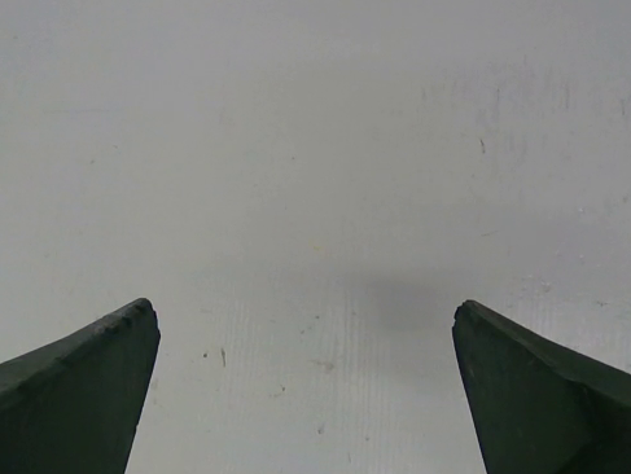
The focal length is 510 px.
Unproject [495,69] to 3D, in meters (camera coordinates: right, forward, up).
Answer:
(0.138, 0.390, 0.129)

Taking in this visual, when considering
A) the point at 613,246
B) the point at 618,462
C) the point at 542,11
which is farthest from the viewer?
the point at 542,11

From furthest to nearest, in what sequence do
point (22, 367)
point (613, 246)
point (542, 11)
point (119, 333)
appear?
point (542, 11)
point (613, 246)
point (119, 333)
point (22, 367)

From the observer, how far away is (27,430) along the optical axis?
0.08 m

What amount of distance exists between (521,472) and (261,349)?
0.32m

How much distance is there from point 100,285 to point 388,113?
0.949 ft

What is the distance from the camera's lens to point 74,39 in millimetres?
486

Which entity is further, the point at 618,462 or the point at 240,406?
the point at 240,406

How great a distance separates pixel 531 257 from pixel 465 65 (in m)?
0.16

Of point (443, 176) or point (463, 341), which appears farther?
point (443, 176)

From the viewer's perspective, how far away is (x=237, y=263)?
1.368 feet

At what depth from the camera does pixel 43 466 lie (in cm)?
8.4

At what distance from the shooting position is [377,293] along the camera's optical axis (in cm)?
38.7

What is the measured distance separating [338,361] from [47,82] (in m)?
0.39

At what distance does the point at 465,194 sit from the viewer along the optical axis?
15.04 inches

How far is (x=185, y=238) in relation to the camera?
43.1cm

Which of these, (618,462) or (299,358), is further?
(299,358)

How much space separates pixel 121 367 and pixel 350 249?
0.29 metres

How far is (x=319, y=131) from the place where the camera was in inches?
16.38

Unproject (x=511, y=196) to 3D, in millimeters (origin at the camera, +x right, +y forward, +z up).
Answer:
(145, 374, 30)

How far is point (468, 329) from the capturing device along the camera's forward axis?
0.444ft

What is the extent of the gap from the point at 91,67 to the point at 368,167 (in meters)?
0.28

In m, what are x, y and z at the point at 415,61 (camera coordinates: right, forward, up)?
(0.079, 0.405, 0.140)
